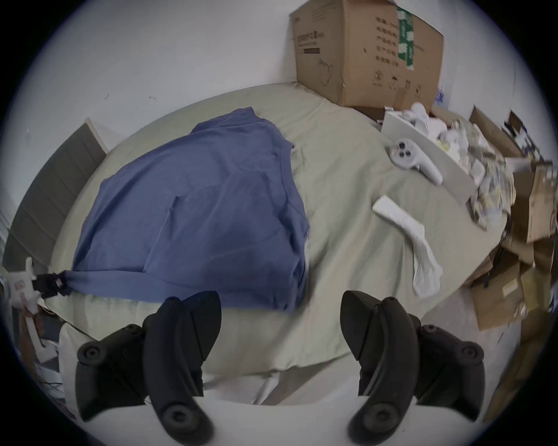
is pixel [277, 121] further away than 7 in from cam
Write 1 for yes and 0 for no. 1
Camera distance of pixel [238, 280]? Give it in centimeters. approximately 17 cm
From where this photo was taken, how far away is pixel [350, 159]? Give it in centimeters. approximately 28 cm
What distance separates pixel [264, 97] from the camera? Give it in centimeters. approximately 57 cm
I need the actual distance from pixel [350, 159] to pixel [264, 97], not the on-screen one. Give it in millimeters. approximately 543 mm
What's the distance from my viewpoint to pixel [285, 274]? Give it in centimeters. approximately 17 cm
